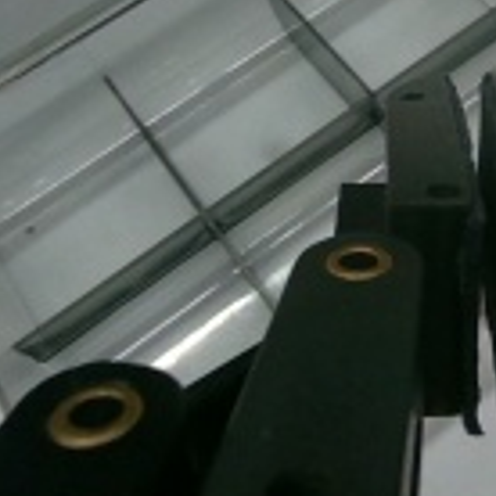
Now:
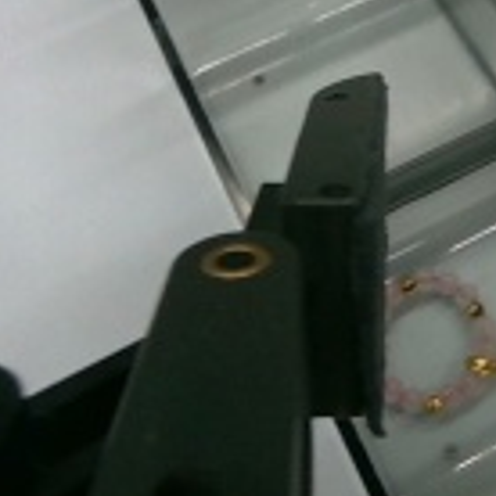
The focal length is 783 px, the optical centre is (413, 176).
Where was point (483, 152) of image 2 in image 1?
[181, 256]
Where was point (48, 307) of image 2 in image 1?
out of view
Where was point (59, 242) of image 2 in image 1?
out of view
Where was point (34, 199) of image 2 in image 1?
out of view
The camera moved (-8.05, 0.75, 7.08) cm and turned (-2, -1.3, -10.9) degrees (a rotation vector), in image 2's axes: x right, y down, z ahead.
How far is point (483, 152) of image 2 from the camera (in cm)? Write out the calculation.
In image 1: (181, 256)
Lens distortion: small
Corrected for the turn = (181, 256) rotated by (2, 1.3, 10.9) degrees = (192, 185)
Parallax in x = 192 - 483 = -291 px
Pixels from centre = 192 - 413 = -221 px
Depth = (focal length * move right - pixels from centre * move ahead) / parallax = (783 * (-8.05) - (-221) * 7.08) / (-291) = (-6303.15 - (-1564.68)) / (-291) = -4738.47 / (-291) = 16.3 cm
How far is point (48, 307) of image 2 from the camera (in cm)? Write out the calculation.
In image 1: out of view, so can't triangulate
Depth ~ 15.6 cm
